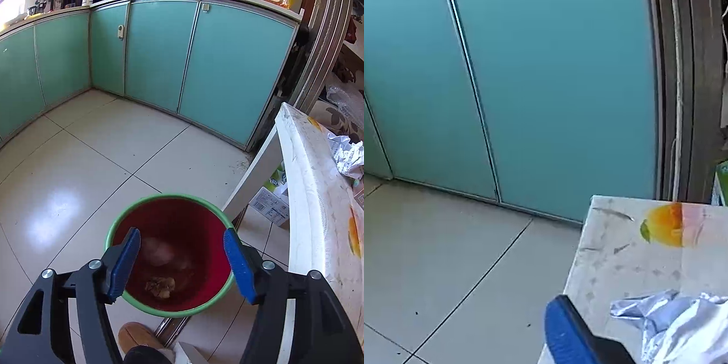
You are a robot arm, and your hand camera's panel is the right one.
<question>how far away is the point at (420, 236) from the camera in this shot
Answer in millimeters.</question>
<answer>Roughly 1036 mm from the viewpoint.</answer>
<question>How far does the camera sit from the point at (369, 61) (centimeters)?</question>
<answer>The camera is 98.3 cm from the point at (369, 61).</answer>
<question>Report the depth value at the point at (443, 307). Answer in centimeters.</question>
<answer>Estimated at 83.1 cm.</answer>
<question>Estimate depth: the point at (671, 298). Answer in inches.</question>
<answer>I'd say 8.3 in.</answer>
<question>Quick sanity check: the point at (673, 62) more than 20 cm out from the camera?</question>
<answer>yep</answer>
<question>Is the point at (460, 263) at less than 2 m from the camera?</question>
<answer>yep</answer>
